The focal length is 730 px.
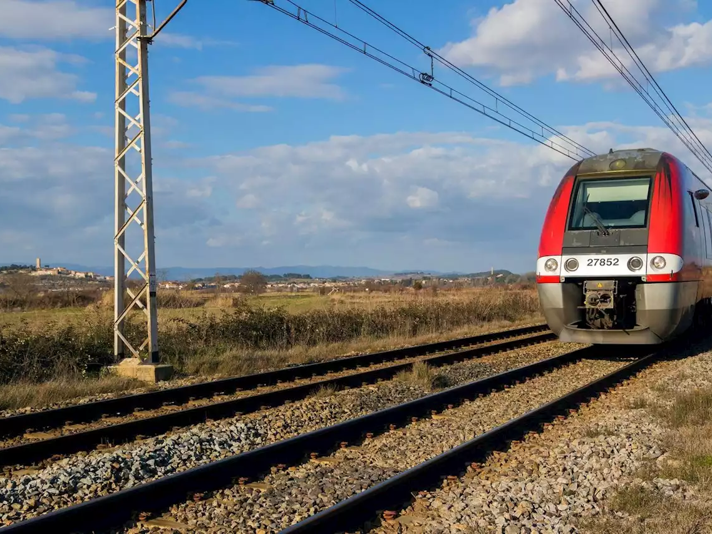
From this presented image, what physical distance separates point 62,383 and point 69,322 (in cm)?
480

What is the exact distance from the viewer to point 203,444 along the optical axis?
25.3 ft

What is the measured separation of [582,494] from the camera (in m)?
5.88

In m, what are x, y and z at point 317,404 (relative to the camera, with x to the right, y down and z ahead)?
(-0.53, 1.90, 10.15)

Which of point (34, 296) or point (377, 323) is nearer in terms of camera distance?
point (377, 323)

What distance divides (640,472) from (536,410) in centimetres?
245

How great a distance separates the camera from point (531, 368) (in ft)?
42.1

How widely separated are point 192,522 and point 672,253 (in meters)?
9.57

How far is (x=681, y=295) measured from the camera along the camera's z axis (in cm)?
1233

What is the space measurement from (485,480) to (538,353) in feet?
34.8

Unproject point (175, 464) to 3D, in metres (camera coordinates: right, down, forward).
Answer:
(-1.73, 1.89, 7.02)

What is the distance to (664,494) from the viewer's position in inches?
224

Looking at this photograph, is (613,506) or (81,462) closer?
(613,506)

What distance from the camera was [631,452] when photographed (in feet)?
23.7

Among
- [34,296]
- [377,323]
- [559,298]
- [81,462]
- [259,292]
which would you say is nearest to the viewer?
[81,462]

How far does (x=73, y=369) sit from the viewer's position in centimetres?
1354

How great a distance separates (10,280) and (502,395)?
31.3 meters

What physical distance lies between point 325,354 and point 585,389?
26.4 feet

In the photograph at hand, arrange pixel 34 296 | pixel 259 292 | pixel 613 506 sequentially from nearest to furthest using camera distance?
pixel 613 506 → pixel 34 296 → pixel 259 292

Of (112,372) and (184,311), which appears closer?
(112,372)

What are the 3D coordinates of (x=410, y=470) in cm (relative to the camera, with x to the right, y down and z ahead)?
(46, 172, 620)

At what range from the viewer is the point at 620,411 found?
9.48 meters

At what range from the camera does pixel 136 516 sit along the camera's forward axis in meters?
5.40
